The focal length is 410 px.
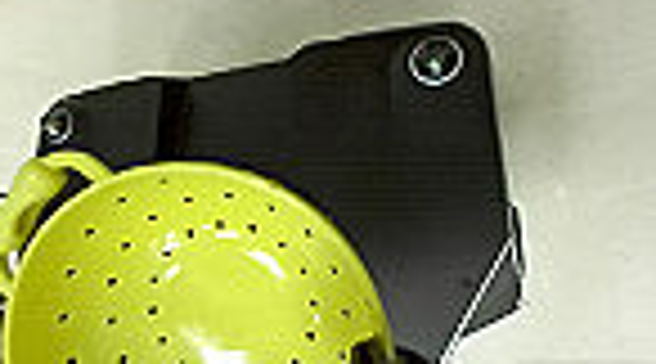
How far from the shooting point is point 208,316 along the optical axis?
0.150 m

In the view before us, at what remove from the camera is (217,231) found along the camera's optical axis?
0.146 meters

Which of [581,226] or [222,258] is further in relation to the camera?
[581,226]

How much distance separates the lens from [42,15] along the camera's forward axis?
1.035m

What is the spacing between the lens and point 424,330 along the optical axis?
383mm

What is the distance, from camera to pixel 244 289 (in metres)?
0.150

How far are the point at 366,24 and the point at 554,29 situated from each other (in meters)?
0.318

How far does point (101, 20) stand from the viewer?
38.19 inches

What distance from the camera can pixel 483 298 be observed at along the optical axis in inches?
15.23

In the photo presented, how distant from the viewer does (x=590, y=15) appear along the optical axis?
660 millimetres

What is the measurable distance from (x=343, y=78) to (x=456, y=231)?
20.8 cm

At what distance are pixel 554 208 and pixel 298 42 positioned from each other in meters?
0.548

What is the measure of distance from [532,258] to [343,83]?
1.397ft

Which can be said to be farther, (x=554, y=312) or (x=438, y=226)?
(x=554, y=312)

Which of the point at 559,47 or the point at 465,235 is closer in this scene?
the point at 465,235

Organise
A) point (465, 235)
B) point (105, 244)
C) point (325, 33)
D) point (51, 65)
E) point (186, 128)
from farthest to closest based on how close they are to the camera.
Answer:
point (51, 65) → point (325, 33) → point (186, 128) → point (465, 235) → point (105, 244)

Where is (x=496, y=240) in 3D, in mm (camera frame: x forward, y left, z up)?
(387, -159, -55)

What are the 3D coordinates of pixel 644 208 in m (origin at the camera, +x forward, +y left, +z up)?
(0.619, -0.473, -0.040)

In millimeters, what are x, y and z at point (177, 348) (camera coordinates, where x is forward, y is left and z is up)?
(149, 56, -62)

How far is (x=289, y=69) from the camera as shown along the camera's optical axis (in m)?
0.488

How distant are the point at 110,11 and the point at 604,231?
1117 millimetres

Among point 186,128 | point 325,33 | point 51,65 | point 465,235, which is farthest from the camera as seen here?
point 51,65

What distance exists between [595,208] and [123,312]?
0.688 meters
